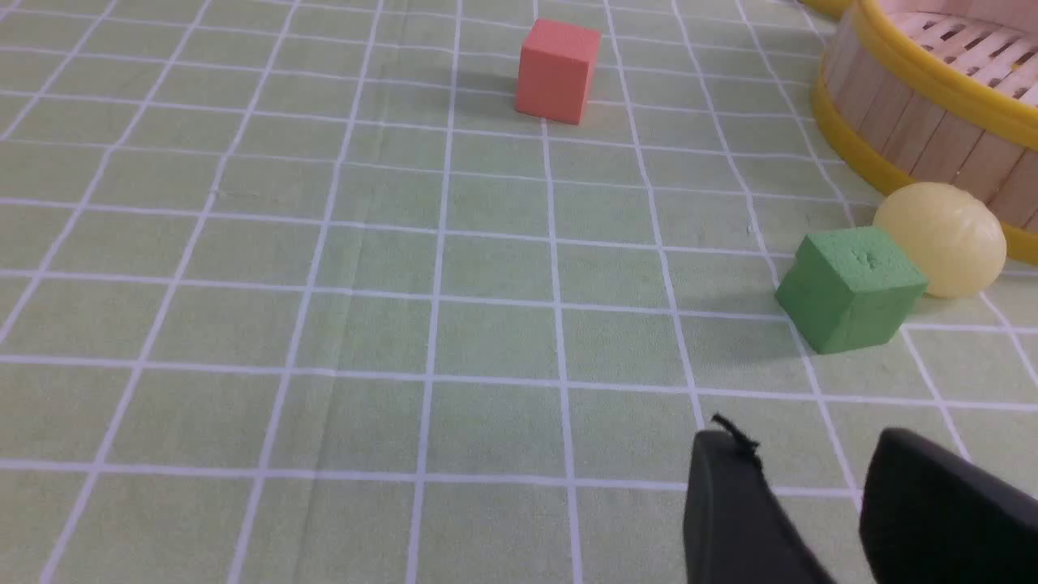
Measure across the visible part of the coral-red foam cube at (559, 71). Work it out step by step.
Physical size ≈ 3.7 cm
Opposite edges: (519, 62), (591, 79)
Size in the image = sqrt((591 - 519)^2 + (79 - 62)^2) = 74 px
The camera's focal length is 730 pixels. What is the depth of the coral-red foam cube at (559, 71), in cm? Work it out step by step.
Distance from the camera = focal length * physical size / size in the image = 730 * 3.7 / 74 = 36.5 cm
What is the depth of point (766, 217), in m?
0.344
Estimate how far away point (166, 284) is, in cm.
27.3
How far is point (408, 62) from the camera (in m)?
0.407
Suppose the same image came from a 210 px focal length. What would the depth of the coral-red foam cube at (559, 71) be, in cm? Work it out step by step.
Distance from the camera = focal length * physical size / size in the image = 210 * 3.7 / 74 = 10.5 cm
